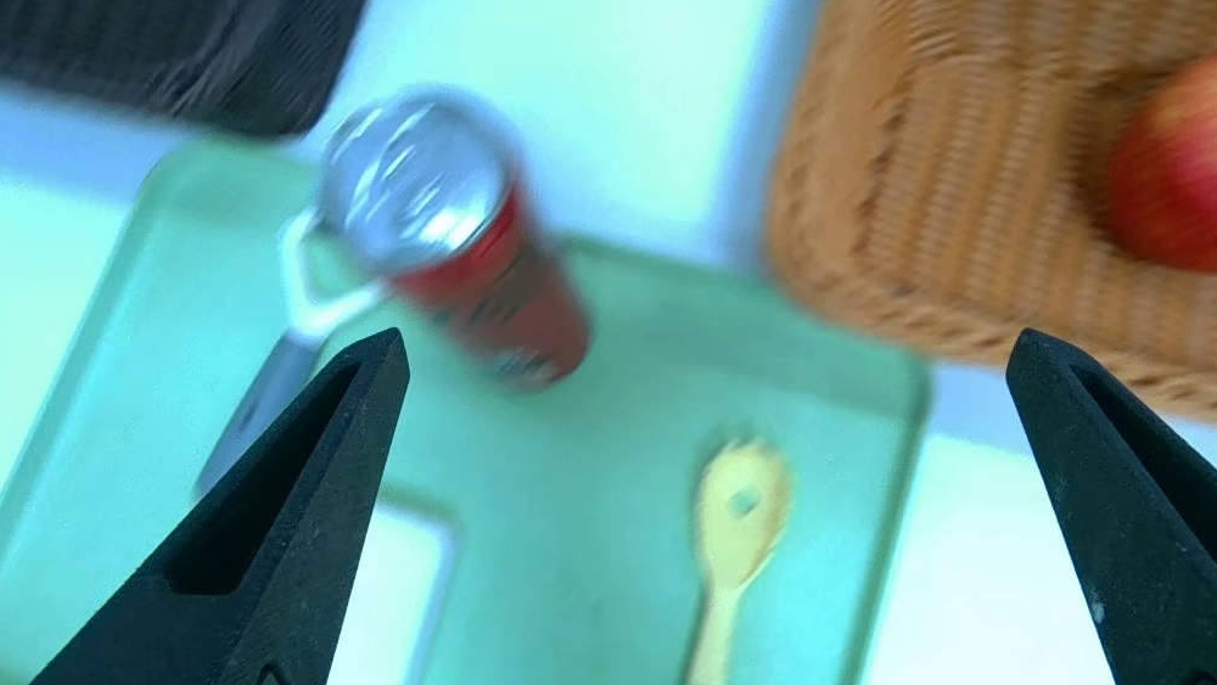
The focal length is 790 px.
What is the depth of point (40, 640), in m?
0.347
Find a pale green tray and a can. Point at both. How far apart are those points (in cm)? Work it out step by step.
Pale green tray: at (557, 471), depth ≈ 34.6 cm
Can: at (421, 200), depth ≈ 20.9 cm
Gap in the image plane ≈ 8.9 cm
Depth gap = 34.6 - 20.9 = 13.7 cm
Total distance = sqrt(gap in the image plane^2 + depth gap^2) = sqrt(8.9^2 + 13.7^2) = 16.3 cm
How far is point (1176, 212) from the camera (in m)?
0.285
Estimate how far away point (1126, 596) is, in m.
0.087
